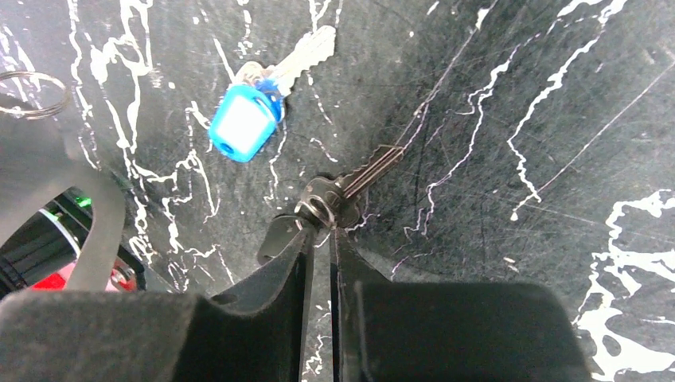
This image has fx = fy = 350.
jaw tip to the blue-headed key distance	0.058 m
